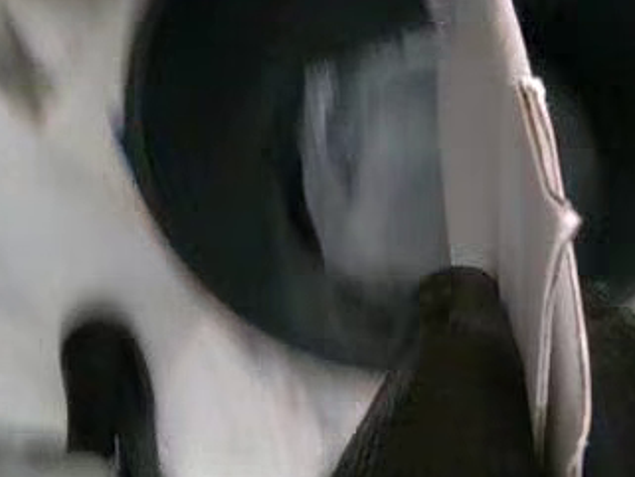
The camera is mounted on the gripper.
What's the distance between the point at (499,272) and the point at (153,460) (m)? Tell me briefly. Roughly 0.627 m.
How far into the scene is the point at (479,327), counting from the camera (m)? Tell me briefly. Depth: 0.072 m.
From the camera's point of view, is the point at (62,244) or the point at (499,272) farther away? Tell me briefly. The point at (62,244) is the more distant one.
Could you work out the distance between the point at (361,58) and the point at (366,135) (m)? Tell me briefly. approx 0.060 m
Let me know the depth of the point at (366,135). Give it in m. Tell me briefly. The camera is 0.626 m from the point at (366,135).
